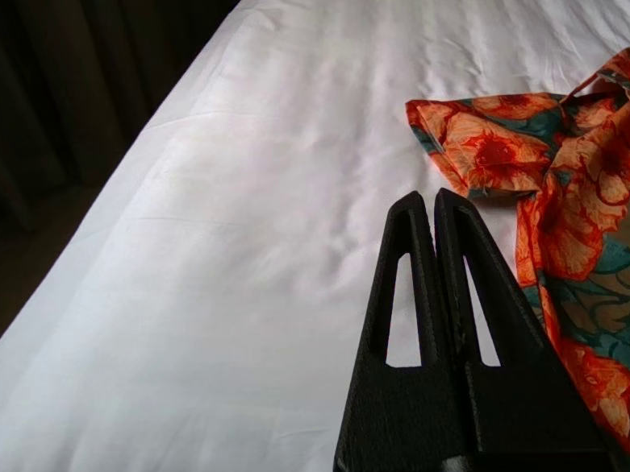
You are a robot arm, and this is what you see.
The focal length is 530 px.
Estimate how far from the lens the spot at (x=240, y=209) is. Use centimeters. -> About 39.9 cm.
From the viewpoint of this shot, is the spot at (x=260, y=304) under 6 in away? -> no
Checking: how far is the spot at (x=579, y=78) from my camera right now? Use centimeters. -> Somewhere near 62.1 cm.
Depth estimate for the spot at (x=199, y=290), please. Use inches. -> About 13.2 in from the camera.
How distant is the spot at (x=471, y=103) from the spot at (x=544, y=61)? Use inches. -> 7.9 in or so.
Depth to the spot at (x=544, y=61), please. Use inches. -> I'd say 26.2 in.
